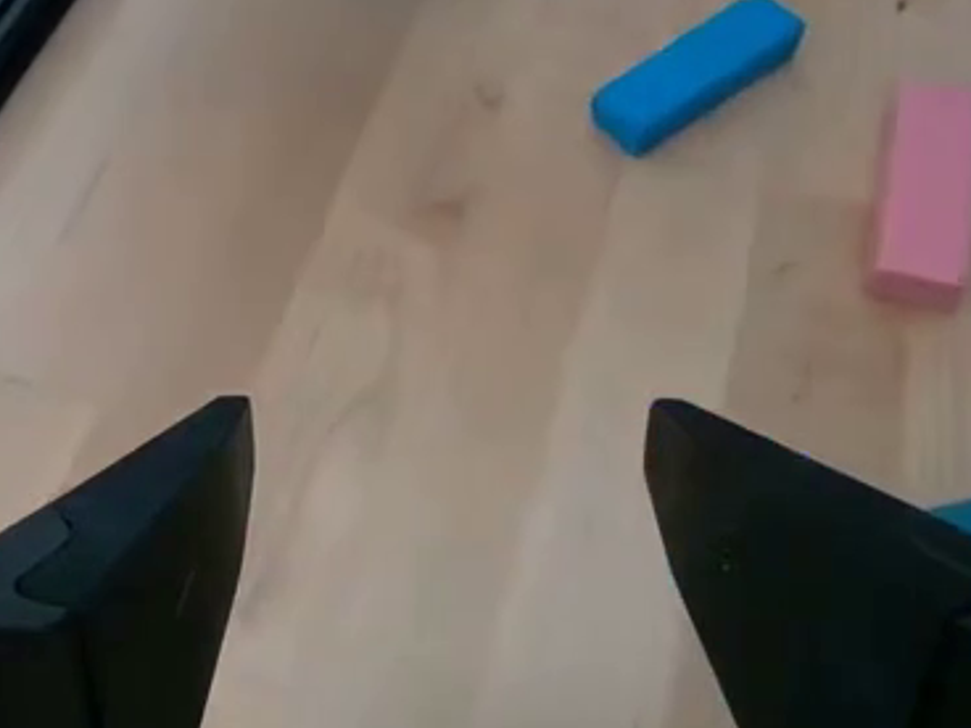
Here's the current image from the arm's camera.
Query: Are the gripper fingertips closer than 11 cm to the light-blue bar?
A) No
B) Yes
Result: A) No
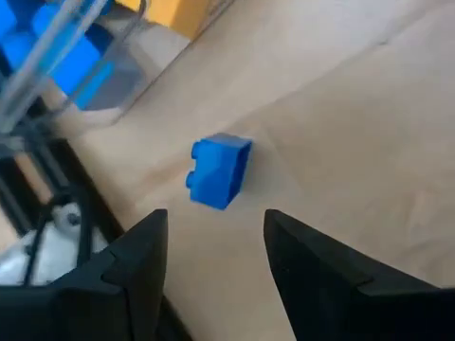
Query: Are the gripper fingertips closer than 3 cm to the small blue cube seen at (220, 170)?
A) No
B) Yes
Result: A) No
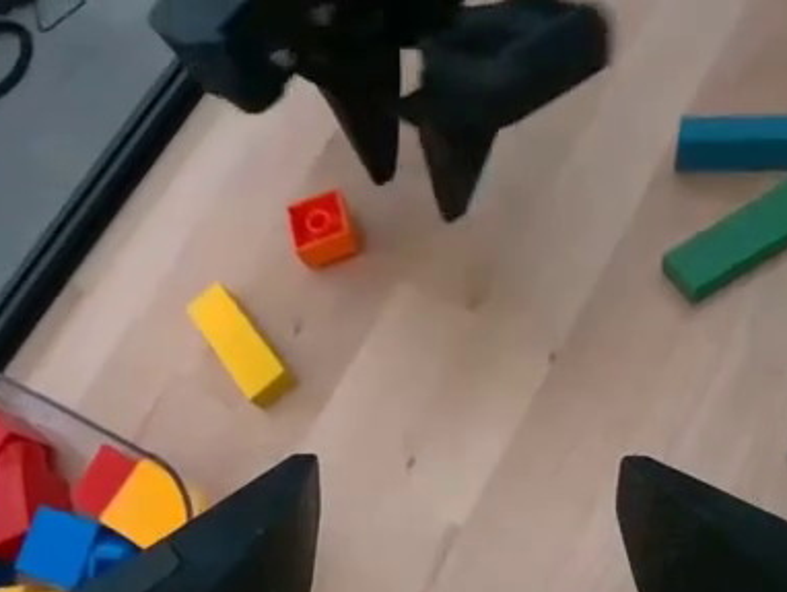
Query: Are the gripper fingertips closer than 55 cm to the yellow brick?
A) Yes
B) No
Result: A) Yes
